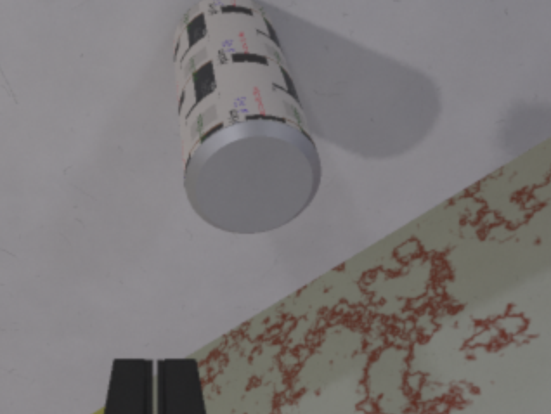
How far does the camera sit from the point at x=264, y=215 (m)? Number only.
0.287
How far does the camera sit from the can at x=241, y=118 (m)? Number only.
0.267
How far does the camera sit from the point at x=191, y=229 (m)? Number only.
0.455
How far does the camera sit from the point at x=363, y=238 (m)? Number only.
0.481
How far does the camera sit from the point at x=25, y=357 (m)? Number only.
0.505
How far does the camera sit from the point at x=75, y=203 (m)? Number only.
0.429
